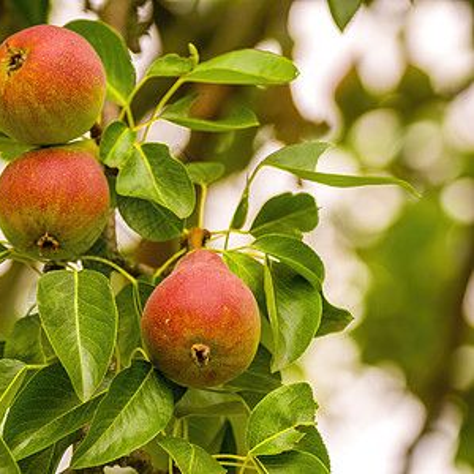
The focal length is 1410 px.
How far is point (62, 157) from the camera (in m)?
0.72
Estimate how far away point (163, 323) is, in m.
0.68
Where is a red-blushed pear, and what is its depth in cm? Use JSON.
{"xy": [201, 323], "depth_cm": 67.2}
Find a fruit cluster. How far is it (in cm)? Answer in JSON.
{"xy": [49, 119], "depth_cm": 71.5}
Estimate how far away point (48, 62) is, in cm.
71.3
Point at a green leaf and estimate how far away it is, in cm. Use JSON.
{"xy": [308, 171], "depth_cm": 73.3}
